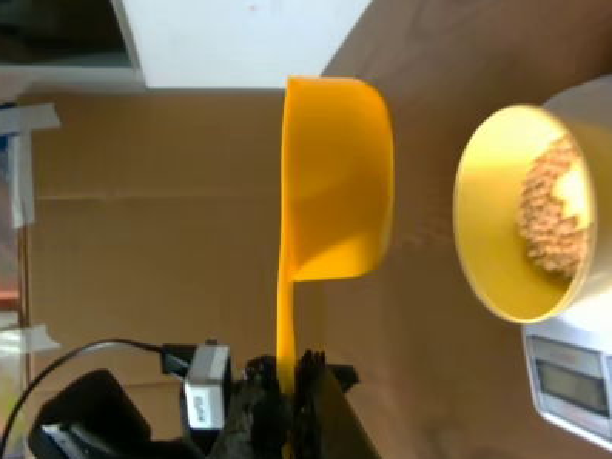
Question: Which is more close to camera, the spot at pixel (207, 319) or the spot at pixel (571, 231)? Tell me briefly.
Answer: Looks like the spot at pixel (571, 231).

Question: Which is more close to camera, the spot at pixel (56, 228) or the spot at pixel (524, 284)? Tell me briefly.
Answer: Looks like the spot at pixel (524, 284).

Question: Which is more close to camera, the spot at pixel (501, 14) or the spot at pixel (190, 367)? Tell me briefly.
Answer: Looks like the spot at pixel (190, 367).

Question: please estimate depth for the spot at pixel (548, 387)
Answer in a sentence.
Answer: I'd estimate 36 centimeters.

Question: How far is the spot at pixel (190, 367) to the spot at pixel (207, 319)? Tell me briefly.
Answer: About 71 centimeters.

